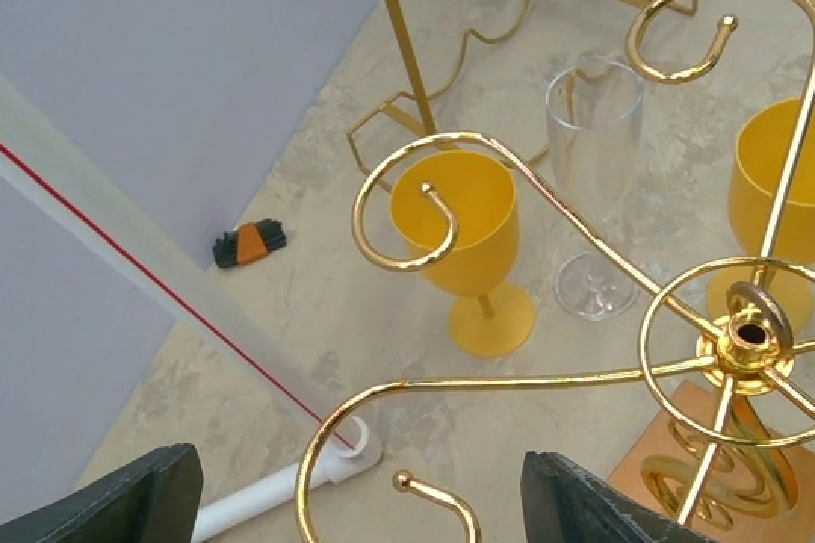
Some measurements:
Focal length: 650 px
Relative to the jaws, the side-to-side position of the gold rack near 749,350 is 101mm right.
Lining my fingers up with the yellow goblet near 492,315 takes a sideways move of 94mm right.
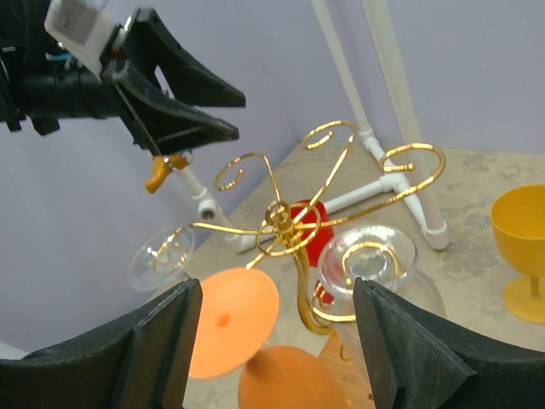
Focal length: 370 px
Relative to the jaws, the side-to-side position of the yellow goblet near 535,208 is 296mm right.
